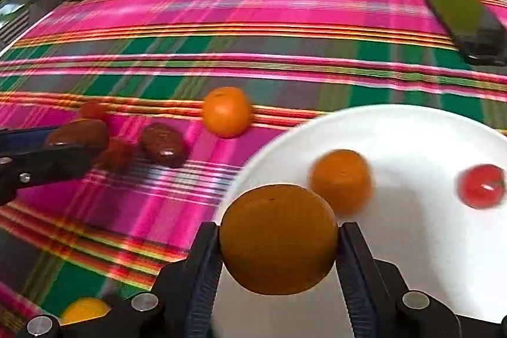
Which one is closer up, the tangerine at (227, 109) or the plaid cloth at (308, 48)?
Of the tangerine at (227, 109) and the plaid cloth at (308, 48), the shallower in depth is the tangerine.
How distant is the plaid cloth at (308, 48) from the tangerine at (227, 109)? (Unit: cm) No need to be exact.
Taking depth into account, the tangerine at (227, 109) and the plaid cloth at (308, 48) are 13 cm apart.
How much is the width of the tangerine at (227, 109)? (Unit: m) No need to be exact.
The real-world width of the tangerine at (227, 109) is close to 0.03 m.
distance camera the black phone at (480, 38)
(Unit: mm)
From where the picture was taken, the black phone at (480, 38) is about 306 mm away.
